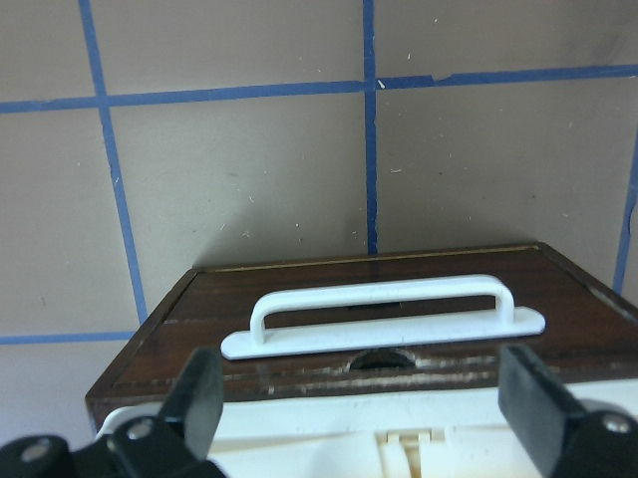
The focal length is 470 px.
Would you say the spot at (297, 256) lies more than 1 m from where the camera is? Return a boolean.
false
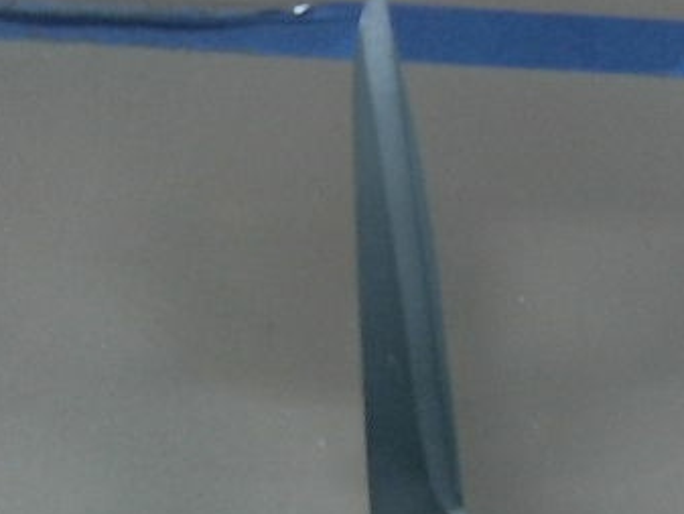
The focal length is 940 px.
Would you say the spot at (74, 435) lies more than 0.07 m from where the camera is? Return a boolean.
true
